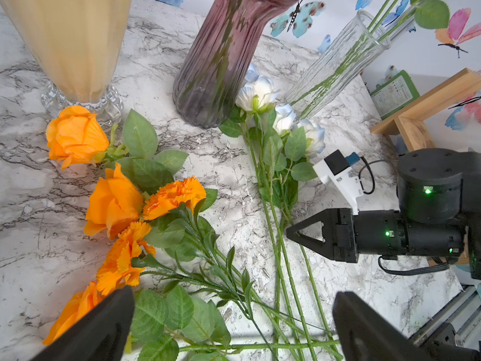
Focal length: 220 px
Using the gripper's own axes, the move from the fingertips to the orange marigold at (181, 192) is 56 mm left, 34 mm down and 145 mm forward.
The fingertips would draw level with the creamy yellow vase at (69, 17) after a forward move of 133 mm.
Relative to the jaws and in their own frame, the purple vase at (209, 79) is 32 mm left, 66 mm up and 257 mm forward.
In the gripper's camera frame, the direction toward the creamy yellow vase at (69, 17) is up.
